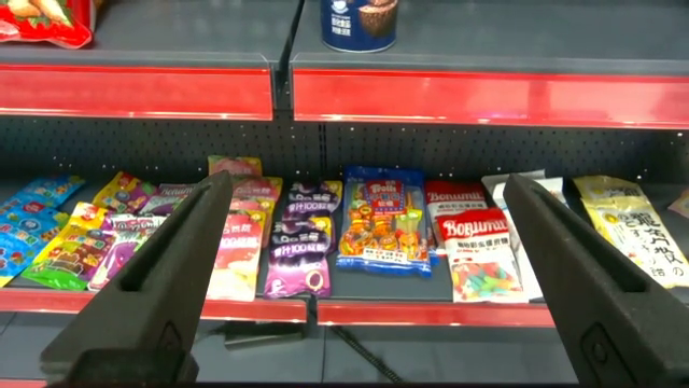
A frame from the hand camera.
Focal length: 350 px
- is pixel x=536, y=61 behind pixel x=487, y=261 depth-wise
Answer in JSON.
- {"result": false}
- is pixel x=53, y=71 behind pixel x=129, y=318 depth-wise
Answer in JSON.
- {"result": true}
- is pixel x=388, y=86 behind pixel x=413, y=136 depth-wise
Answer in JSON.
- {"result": false}
